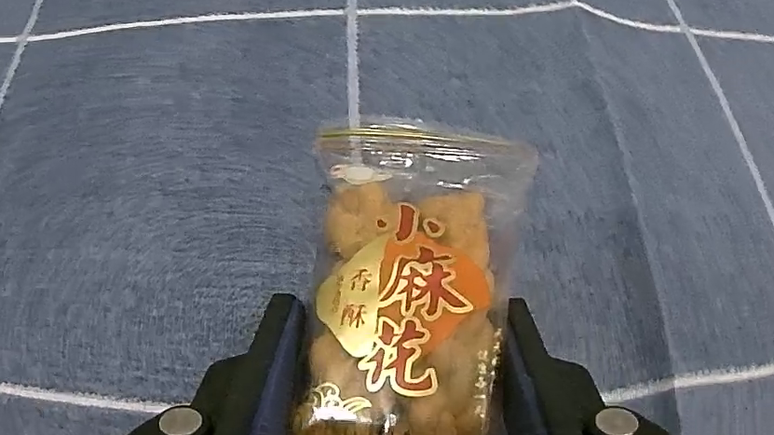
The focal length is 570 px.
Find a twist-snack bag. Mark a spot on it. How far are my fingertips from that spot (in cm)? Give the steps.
Where the fingertips would meet: pixel (403, 326), depth ~ 12.9 cm
Twist-snack bag: pixel (392, 415), depth ~ 9.5 cm
Ahead = object depth - fingertip depth = 9.5 - 12.9 = -3.4 cm
Right of the fingertips ~ -0.2 cm
Down from the fingertips ~ 0.7 cm
Total distance = sqrt(ahead**2 + right**2 + down**2) = sqrt((-3.4)**2 + (-0.2)**2 + 0.7**2) = 3.5 cm
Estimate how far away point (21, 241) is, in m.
0.133
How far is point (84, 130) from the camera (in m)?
0.155
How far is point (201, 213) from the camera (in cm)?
14.1
